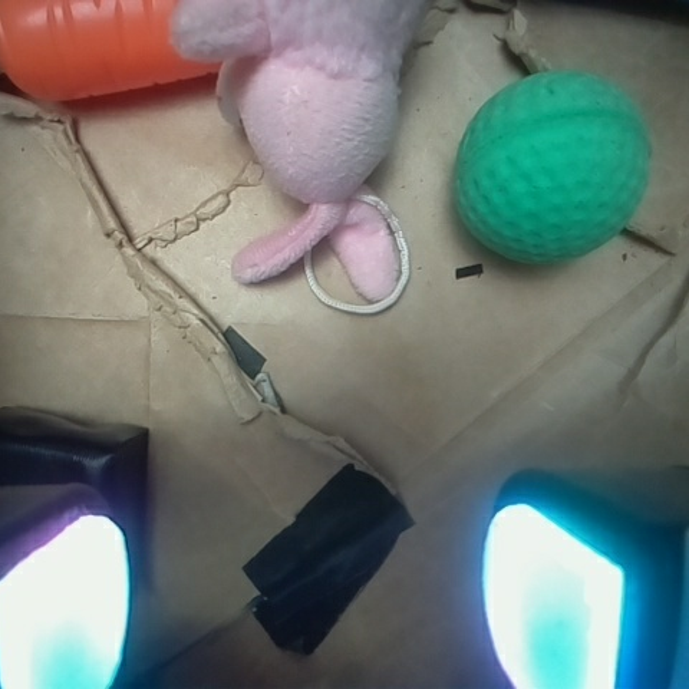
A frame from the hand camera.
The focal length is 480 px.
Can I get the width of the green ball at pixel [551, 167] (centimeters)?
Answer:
Approximately 3.8 centimeters
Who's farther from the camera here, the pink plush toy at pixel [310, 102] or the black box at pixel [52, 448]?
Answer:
The black box
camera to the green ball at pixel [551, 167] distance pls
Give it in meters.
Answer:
Approximately 0.088 meters
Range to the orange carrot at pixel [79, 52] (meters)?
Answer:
Approximately 0.102 meters
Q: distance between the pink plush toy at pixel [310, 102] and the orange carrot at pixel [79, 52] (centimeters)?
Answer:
Approximately 5.7 centimeters
